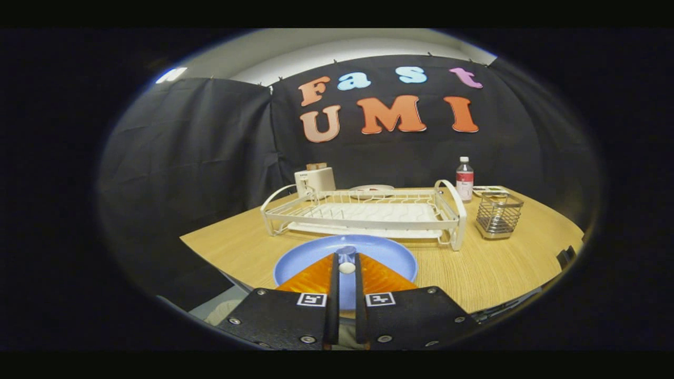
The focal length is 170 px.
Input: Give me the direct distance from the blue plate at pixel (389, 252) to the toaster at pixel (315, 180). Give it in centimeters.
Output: 51.0
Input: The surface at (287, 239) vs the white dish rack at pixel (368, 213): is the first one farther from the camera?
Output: No.
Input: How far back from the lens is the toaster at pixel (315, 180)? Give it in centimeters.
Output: 70.5
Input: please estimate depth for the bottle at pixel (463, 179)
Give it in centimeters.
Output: 44.8
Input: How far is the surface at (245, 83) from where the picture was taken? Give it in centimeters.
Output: 82.4
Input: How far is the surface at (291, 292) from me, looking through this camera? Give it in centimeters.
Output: 7.5
